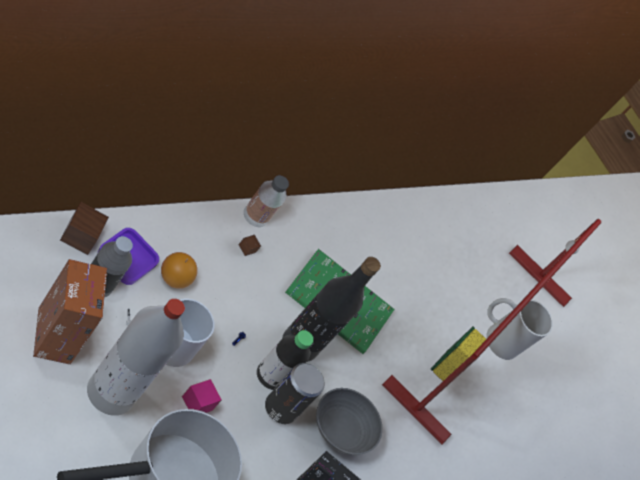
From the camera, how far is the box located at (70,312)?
about 2.67 meters

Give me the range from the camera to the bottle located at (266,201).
about 3.09 meters

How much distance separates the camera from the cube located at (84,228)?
about 2.90 meters

